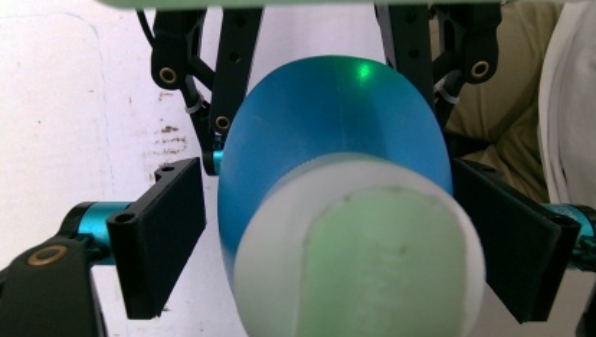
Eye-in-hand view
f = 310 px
### If I'm looking through this camera, how far away is the point at (108, 66), in inches? Answer in a sentence.
In camera coordinates, the point at (108, 66) has a depth of 11.8 inches.

### If I'm looking through this camera, how far away is the point at (534, 216), in inches? Answer in a sentence.
In camera coordinates, the point at (534, 216) has a depth of 2.5 inches.

### If I'm looking through this camera, how far away is the point at (490, 102), in inches? Answer in a sentence.
In camera coordinates, the point at (490, 102) has a depth of 16.9 inches.

### If I'm looking through this camera, how far away is the point at (517, 42), in inches? Answer in a sentence.
In camera coordinates, the point at (517, 42) has a depth of 16.0 inches.

### If I'm looking through this camera, how far away is the point at (49, 113), in inches? Answer in a sentence.
In camera coordinates, the point at (49, 113) has a depth of 12.0 inches.

### If I'm looking through this camera, how far away is the point at (169, 235), in inches? Answer in a sentence.
In camera coordinates, the point at (169, 235) has a depth of 3.3 inches.

### the depth at the point at (167, 221), in inches? Answer in a sentence.
In this image, the depth of the point at (167, 221) is roughly 3.3 inches.

